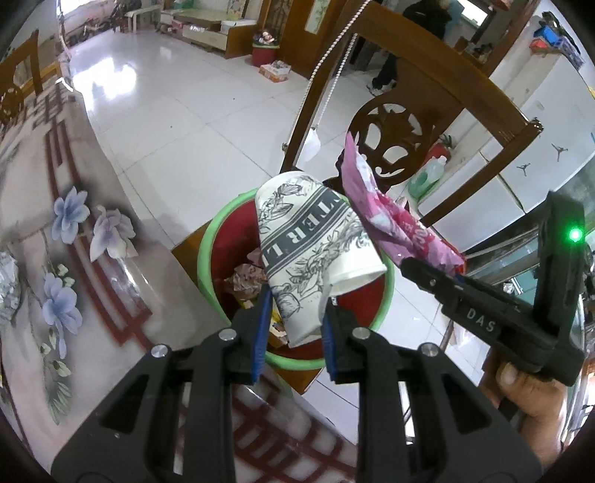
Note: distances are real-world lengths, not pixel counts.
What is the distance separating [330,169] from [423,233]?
4.030ft

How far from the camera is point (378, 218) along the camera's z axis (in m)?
0.139

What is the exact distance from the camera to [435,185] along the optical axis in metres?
1.271

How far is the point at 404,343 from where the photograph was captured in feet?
3.100

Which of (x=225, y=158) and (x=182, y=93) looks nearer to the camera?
(x=225, y=158)

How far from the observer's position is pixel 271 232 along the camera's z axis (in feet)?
0.403

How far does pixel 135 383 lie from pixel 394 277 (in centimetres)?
30.4

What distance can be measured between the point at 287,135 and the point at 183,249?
1.129 meters

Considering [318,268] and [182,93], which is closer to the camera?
[318,268]

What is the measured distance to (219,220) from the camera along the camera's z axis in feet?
0.849

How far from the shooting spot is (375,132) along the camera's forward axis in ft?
5.423

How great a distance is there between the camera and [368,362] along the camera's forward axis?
61 millimetres

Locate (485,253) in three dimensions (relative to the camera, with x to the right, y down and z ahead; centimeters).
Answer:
(109.3, 11.5, 97.9)

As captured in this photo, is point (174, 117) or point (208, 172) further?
point (174, 117)

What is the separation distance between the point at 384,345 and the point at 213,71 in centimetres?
223.2

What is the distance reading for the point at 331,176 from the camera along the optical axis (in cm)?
130.7

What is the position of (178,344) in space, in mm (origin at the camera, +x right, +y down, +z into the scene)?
(-82, 78, 131)

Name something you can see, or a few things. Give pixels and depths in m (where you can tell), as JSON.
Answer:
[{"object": "white tiled floor", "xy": [167, 111], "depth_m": 1.217}, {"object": "flowered cloth", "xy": [67, 260]}, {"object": "wrapper", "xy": [386, 215]}]
